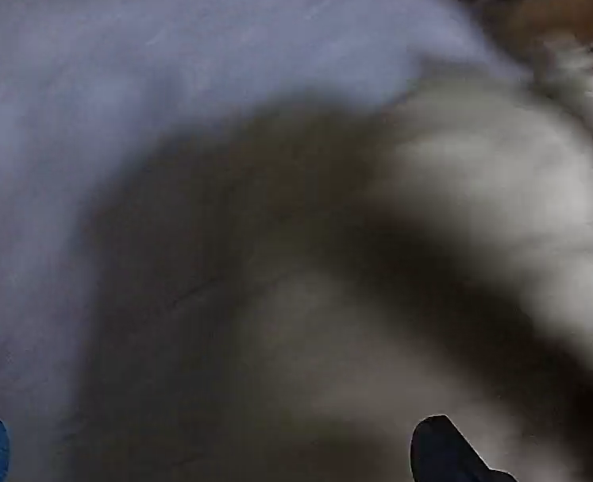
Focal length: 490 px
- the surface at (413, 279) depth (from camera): 17 centimetres
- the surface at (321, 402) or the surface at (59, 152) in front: The surface at (321, 402)
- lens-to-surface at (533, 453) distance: 15 centimetres
